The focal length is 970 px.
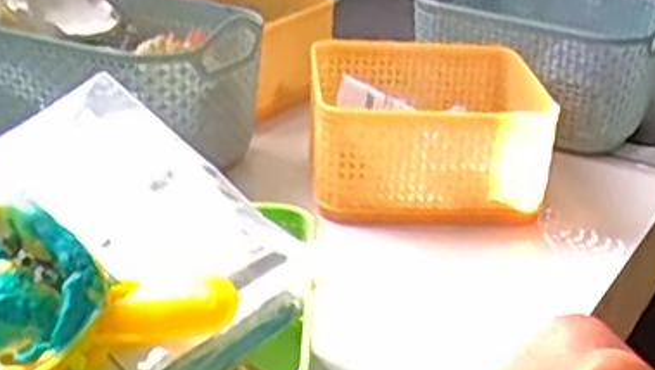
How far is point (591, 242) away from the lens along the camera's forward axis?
1.709 feet

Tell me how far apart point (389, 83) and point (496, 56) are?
0.231 feet

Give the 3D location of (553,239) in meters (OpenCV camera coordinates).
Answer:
(0.123, 0.029, 0.522)

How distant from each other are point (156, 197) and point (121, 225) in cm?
1.9

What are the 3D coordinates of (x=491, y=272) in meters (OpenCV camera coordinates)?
(0.088, 0.047, 0.517)

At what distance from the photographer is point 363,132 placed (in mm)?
506

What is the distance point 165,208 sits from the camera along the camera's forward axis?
0.355 meters

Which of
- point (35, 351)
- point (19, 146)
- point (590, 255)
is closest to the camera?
point (35, 351)

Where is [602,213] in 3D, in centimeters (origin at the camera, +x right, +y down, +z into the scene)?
(15.8, 1.6, 55.2)

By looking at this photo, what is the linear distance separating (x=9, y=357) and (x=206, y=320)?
60 millimetres

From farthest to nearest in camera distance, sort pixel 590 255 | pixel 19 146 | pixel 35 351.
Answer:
pixel 590 255 → pixel 19 146 → pixel 35 351

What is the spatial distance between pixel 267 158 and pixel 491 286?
17.1 cm

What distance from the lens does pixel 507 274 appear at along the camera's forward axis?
1.693 ft

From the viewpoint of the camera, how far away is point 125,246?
341 mm

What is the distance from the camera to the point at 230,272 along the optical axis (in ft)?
1.126

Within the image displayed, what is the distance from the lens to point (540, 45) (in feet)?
1.981

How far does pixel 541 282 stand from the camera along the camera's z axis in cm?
51.3

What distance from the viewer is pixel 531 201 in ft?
1.728

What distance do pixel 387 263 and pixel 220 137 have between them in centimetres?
12.6

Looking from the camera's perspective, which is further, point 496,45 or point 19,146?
point 496,45

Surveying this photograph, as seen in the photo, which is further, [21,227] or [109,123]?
[109,123]

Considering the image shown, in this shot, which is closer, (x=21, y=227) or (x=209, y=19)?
(x=21, y=227)
